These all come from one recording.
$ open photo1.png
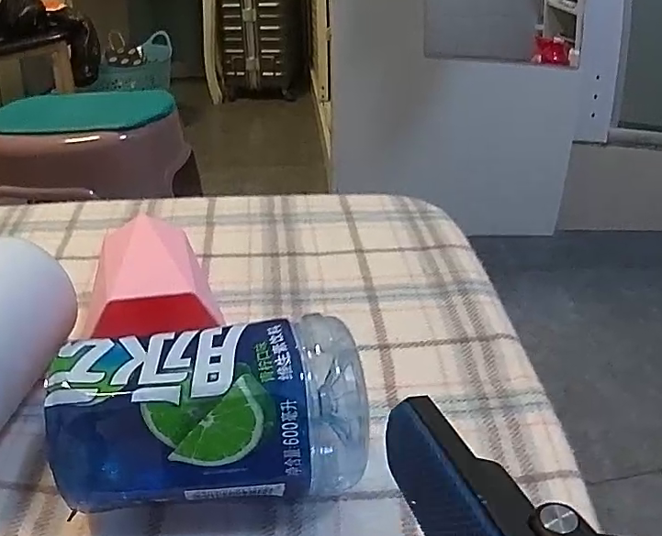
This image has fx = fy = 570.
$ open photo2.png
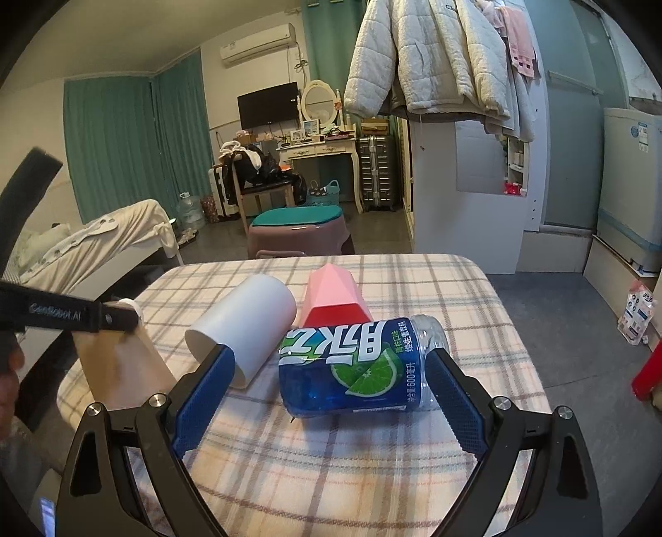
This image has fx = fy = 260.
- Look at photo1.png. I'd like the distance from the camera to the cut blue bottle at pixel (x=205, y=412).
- 0.176 metres.
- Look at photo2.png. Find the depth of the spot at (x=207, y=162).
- 2.851 metres.
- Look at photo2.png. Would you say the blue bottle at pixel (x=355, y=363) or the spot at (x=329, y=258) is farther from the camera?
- The spot at (x=329, y=258).
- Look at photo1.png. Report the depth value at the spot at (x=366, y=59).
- 1.165 metres.
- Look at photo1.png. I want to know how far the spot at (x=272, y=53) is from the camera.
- 2.240 metres.
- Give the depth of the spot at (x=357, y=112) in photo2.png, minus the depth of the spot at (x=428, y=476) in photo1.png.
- 0.662 metres.
